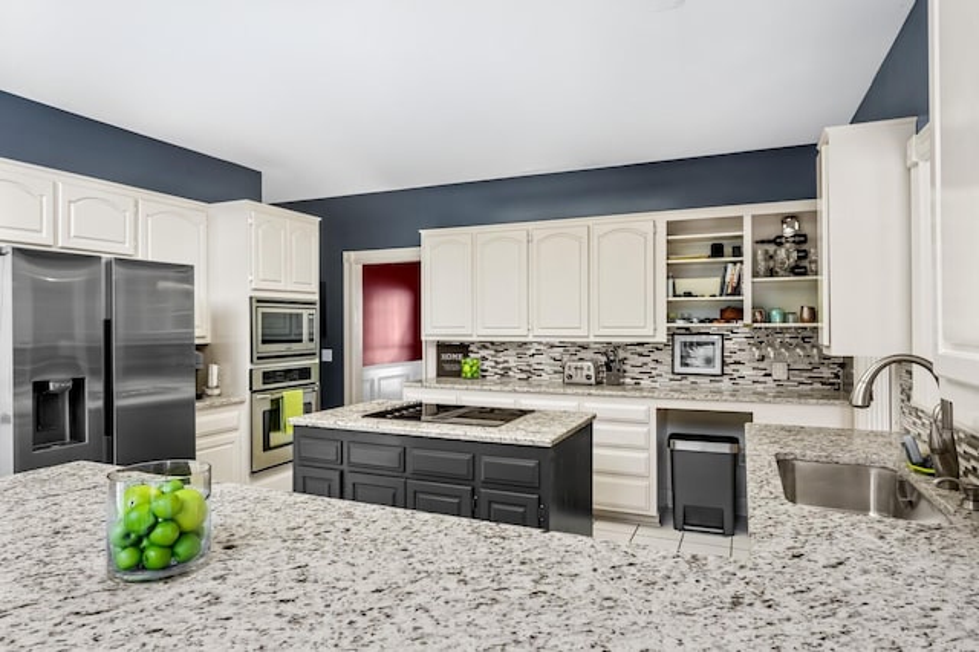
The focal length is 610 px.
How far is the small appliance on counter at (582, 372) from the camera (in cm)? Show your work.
Opposite edges: (563, 372), (597, 372)
True size ≈ 27.7 cm
Apparent size = 597 - 563 = 34 px
Distance = focal length * true size / apparent size = 610 * 27.7 / 34 = 497.0 cm
